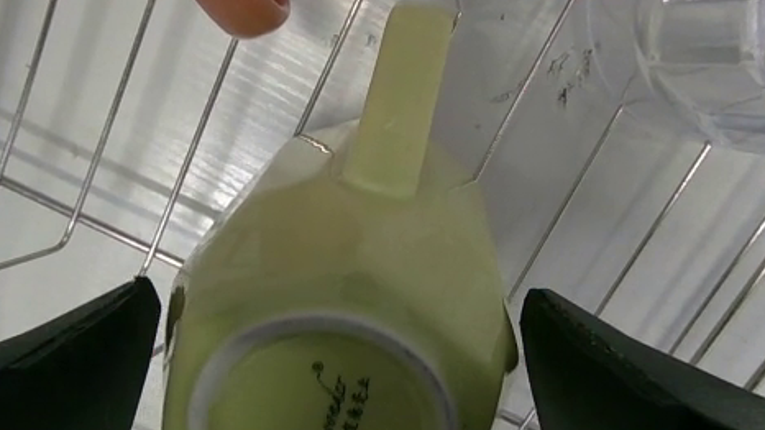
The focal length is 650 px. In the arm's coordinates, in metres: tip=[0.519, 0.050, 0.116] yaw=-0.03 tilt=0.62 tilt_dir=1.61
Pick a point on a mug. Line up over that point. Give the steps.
Mug: pixel (342, 353)
Spot straight below the gripper: (338, 298)
Gap right in the picture ≈ 0.006 m
Gap up in the picture ≈ 0.007 m (measured in the arm's xy plane; from this camera angle, the point appears below the landing spot)
Picture right, in the arm's axes = (cos(yaw), sin(yaw)) = (cos(-0.03), sin(-0.03)) = (1.000, -0.030)
Picture up, in the arm's axes = (-sin(yaw), cos(yaw)) = (0.030, 1.000)
Move = gap right × picture right + gap up × picture up = 0.006 × (1.000, -0.030) + 0.007 × (0.030, 1.000) = (0.006, 0.007) m
New position = tip + move = (0.519, 0.050) + (0.006, 0.007) = (0.525, 0.057) m
Distance to move = √(0.006² + 0.007²) = 0.009 m
Lined up already (within 0.02 m)? 0.009 < 0.02, so yes
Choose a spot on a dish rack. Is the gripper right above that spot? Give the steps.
Dish rack: pixel (54, 123)
Spot straight below the gripper: (338, 298)
Gap right in the picture ≈ -0.120 m
Gap up in the picture ≈ 0.026 m
Picture right, in the arm's axes = (cos(yaw), sin(yaw)) = (cos(-0.03), sin(-0.03)) = (1.000, -0.030)
Picture up, in the arm's axes = (-sin(yaw), cos(yaw)) = (0.030, 1.000)
Move = gap right × picture right + gap up × picture up = -0.120 × (1.000, -0.030) + 0.026 × (0.030, 1.000) = (-0.119, 0.030) m
New position = tip + move = (0.519, 0.050) + (-0.119, 0.030) = (0.400, 0.080) m
Distance to move = √((-0.119)² + 0.030²) = 0.123 m
Lined up (within 0.02 m)? 0.123 ≥ 0.02, so no
